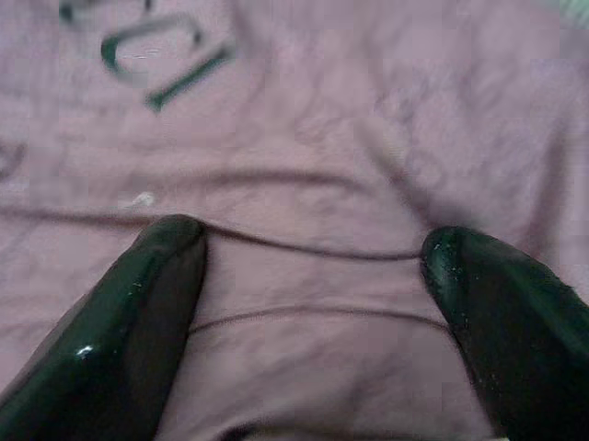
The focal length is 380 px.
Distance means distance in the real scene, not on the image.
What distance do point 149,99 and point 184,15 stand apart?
0.130 feet

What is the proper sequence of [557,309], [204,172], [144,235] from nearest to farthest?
[557,309]
[144,235]
[204,172]

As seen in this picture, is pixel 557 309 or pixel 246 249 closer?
pixel 557 309

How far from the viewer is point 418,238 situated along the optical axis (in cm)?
9.7

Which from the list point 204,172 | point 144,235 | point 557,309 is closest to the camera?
point 557,309

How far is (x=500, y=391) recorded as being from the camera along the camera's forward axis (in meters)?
0.073

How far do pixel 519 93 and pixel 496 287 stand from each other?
0.218 ft

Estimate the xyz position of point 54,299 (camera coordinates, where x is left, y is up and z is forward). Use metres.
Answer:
(0.060, -0.020, 0.093)

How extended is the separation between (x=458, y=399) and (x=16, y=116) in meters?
0.146

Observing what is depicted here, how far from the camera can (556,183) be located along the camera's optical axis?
98mm

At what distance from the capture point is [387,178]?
103mm

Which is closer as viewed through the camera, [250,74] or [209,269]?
[209,269]

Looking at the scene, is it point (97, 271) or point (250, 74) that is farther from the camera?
point (250, 74)

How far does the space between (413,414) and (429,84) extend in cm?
9.0

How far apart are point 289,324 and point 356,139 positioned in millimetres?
55

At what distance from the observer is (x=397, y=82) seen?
11.4 centimetres

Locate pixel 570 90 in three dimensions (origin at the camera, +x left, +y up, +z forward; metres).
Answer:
(-0.078, 0.036, 0.106)

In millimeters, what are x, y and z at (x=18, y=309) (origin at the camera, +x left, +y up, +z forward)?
(68, -22, 92)

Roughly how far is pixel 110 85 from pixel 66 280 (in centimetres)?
6.5

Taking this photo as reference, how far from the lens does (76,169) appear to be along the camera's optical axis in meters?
0.106

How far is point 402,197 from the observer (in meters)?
0.102

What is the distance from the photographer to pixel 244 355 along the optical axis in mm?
85

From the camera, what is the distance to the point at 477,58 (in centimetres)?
11.3
